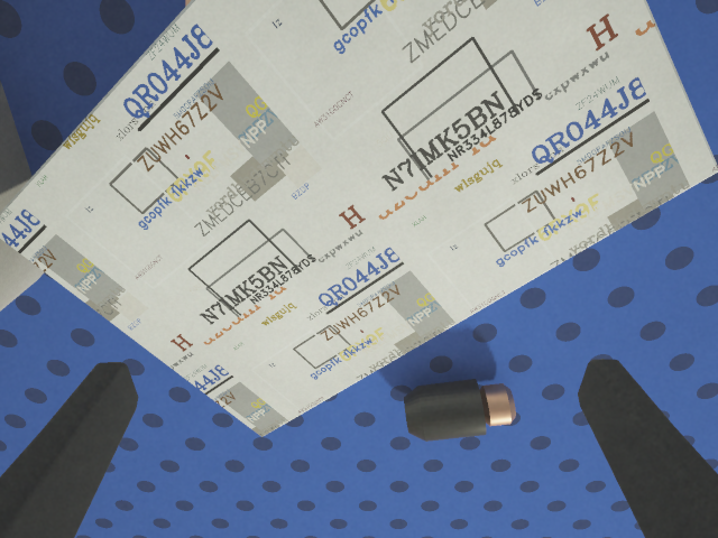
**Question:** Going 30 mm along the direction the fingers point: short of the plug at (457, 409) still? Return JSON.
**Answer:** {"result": true}

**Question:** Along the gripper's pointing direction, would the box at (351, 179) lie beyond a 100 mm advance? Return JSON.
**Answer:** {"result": false}

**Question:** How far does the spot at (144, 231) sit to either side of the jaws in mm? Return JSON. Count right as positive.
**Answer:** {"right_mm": -66}

